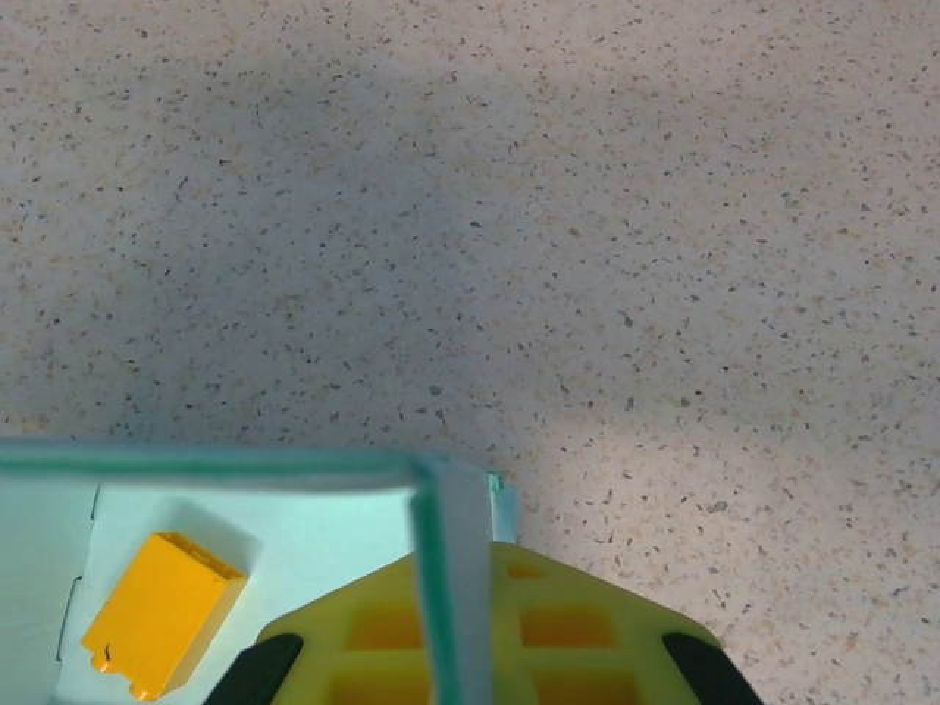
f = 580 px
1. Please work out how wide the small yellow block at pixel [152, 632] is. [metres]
about 0.034m
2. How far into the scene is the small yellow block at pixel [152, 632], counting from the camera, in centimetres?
about 17.7cm
